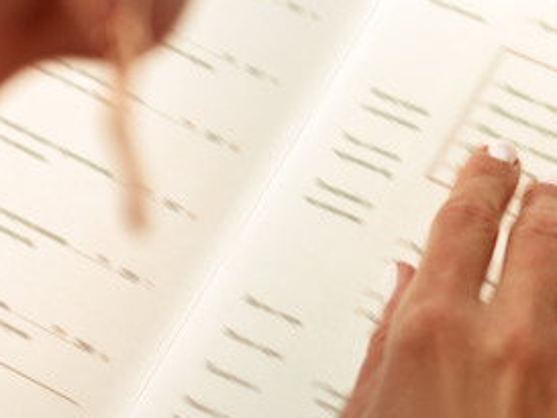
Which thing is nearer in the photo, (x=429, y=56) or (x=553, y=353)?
(x=553, y=353)

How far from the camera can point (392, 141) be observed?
60 centimetres

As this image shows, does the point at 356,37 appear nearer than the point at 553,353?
No

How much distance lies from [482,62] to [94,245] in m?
0.19

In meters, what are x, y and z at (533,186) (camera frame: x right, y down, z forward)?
(0.10, -0.01, 0.57)

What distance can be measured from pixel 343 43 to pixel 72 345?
0.58 ft

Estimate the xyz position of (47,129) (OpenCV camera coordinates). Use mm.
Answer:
(-103, -36, 634)

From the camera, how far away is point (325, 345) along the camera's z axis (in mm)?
570

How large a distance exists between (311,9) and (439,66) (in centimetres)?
6

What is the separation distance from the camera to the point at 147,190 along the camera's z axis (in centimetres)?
61

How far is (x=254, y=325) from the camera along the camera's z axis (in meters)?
0.57

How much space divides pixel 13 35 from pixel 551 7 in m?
0.35

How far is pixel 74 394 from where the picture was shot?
576 millimetres

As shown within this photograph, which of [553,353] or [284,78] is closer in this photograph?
[553,353]

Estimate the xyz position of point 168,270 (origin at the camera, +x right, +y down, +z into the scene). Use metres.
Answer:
(-0.05, 0.03, 0.59)

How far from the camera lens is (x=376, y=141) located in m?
0.60

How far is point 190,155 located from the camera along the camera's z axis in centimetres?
61

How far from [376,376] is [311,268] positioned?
6 centimetres

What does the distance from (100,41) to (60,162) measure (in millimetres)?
300

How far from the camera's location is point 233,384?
1.85ft

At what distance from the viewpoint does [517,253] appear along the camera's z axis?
0.54m
